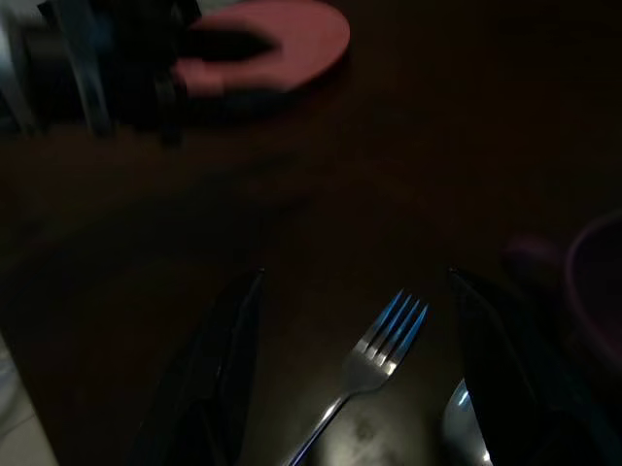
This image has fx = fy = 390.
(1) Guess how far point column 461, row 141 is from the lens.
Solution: 0.315 m.
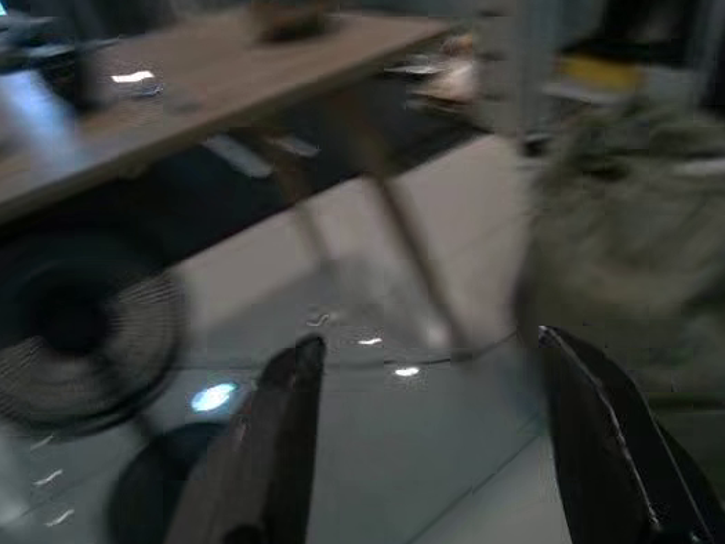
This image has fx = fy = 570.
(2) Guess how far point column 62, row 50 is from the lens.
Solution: 0.708 m.
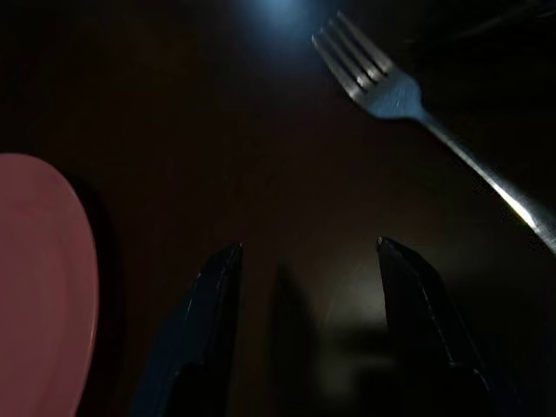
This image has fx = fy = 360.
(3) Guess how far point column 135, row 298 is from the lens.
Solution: 0.170 m.
